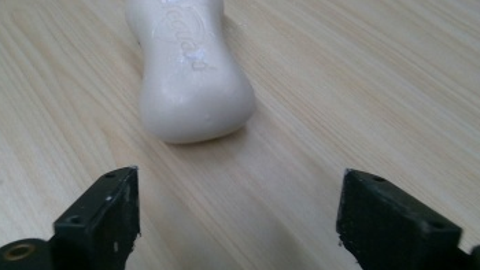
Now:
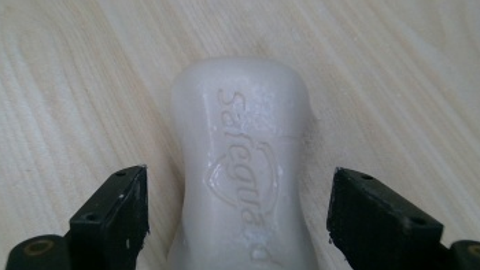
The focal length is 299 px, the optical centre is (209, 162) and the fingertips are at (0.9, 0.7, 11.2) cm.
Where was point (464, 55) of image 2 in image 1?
out of view
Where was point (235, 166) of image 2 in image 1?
[172, 22]
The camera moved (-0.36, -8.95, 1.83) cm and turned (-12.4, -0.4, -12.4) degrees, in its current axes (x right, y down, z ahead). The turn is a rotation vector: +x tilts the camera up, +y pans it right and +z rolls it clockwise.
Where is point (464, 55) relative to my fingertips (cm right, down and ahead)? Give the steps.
In image 1: out of view, so can't triangulate
Depth by eye ≈ 14.2 cm
Right of the camera = (x − centre x) × depth / focal length = (464 − 209) × 14.2 / 299 = 12.1 cm
Down from the camera = (y − centre y) × depth / focal length = (55 − 162) × 14.2 / 299 = -5.1 cm
From the fingertips = (right, down, depth) − fingertips = (12.1, -5.1, 14.2) − (0.9, 0.7, 11.2) = (11.2, -5.8, 3.0) cm
Would the fingertips close on that exact spot? no
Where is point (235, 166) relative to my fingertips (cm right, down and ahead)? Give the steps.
In image 1: (172, 22)
Lens distortion: small
With the camera's turn undone = (172, 22) rotated by (12.4, 0.4, 12.4) degrees = (212, -72)
Shift in y = -72 − 166 = -238 px
Pixels from centre = -72 − 162 = -234 px
Depth = (focal length × move down − pixels from centre × move ahead) / shift = (299 × (-8.95) − (-234) × 1.83) / (-238) = (-2676.05 − (-428.22)) / (-238) = -2247.83 / (-238) = 9.4 cm
Right of the camera = (x − centre x) × depth / focal length = (235 − 209) × 9.4 / 299 = 0.8 cm
Down from the camera = (y − centre y) × depth / focal length = (166 − 162) × 9.4 / 299 = 0.1 cm
From the fingertips = (right, down, depth) − fingertips = (0.8, 0.1, 9.4) − (0.9, 0.7, 11.2) = (-0.1, -0.6, -1.8) cm
Would the fingertips close on that exact spot? maybe
